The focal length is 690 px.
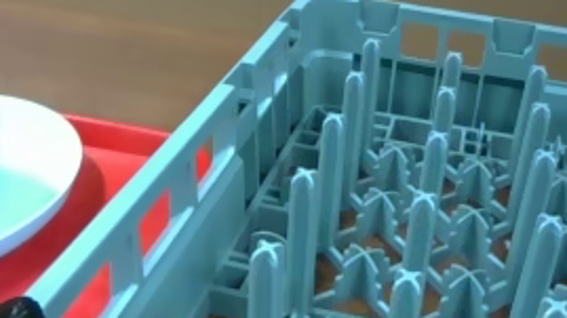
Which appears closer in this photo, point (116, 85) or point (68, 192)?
point (68, 192)

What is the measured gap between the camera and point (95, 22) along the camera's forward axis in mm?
682

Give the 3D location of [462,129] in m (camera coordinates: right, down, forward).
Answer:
(0.128, -0.021, 0.478)

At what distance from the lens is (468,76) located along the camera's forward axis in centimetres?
47.1

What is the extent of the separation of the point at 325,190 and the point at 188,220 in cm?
8.5

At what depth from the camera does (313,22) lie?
47.1cm

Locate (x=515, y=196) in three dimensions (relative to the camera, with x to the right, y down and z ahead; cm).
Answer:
(14.1, 2.3, 40.7)

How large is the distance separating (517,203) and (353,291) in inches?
4.84

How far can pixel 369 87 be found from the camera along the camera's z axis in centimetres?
47.2

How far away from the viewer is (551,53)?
45.5cm

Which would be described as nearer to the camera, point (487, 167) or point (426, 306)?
point (426, 306)

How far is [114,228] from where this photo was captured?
0.834 feet

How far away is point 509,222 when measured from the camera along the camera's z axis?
398 mm

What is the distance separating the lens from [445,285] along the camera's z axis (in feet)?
1.15

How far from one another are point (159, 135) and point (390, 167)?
159mm

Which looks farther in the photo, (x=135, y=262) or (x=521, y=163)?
(x=521, y=163)

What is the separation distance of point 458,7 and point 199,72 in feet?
0.77

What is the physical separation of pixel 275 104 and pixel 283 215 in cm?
7.3

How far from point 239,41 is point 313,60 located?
18.6 centimetres

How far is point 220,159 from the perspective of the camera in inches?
14.15

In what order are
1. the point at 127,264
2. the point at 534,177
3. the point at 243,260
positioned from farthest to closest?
the point at 243,260 > the point at 534,177 > the point at 127,264

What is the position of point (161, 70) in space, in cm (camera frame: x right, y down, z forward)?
(-10.2, -7.6, 59.6)

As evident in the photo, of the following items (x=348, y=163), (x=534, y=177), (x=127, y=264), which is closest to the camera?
(x=127, y=264)
